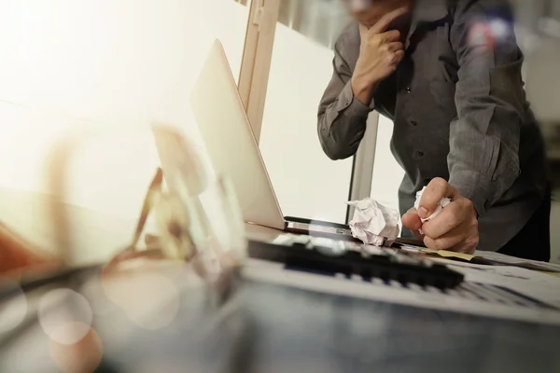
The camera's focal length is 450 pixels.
> What's the straight distance from the yellow sticky note at pixel x=450, y=254 over to the shirt cuff at pixel x=472, y=188 (centimeters)? Digits only.
14.8
> I need to know which of the open laptop at pixel x=243, y=150 and the shirt cuff at pixel x=472, y=188 is farther from the camera.
shirt cuff
> is the camera less than 100 centimeters away from the yellow sticky note at pixel x=450, y=254
True or false?
True.
> Give the depth of the crumpled paper ball at pixel x=374, y=222 relative to the camera. [centimeters] Digits only.
57.5
> How far into the scene is point x=255, y=208, counting from the camera (centimeters)? Digits only.
63.4
> What's the depth of point x=443, y=244 in this frame (centimeters)? Digits only.
58.5
> Distance of point x=435, y=146 from the lens (centimeters)? Digits only.
95.4
> Please tell me the depth of point x=354, y=93 as seen from the camera. [centimeters] Digits only.
96.6
